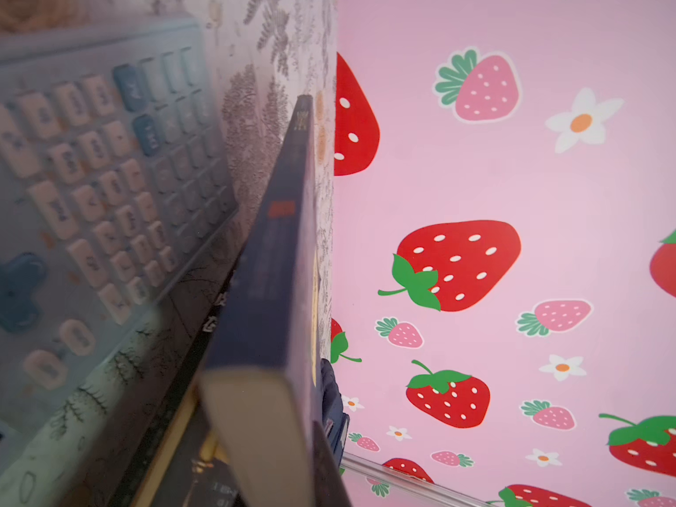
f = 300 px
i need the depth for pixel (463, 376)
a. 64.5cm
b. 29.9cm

a

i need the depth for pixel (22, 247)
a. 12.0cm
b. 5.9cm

b

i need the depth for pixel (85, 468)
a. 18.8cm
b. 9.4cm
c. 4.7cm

b

